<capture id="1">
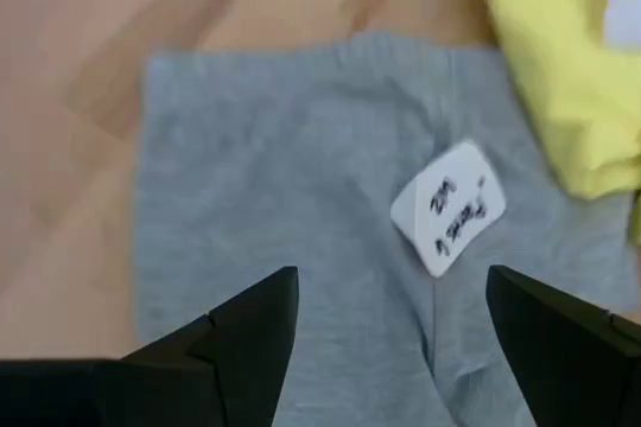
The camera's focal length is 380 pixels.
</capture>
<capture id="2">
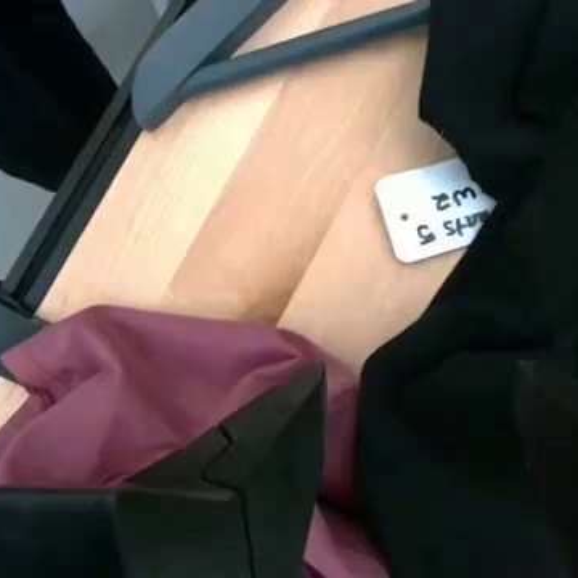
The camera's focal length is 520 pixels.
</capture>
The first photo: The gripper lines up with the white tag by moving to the right.
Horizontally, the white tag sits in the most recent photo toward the right.
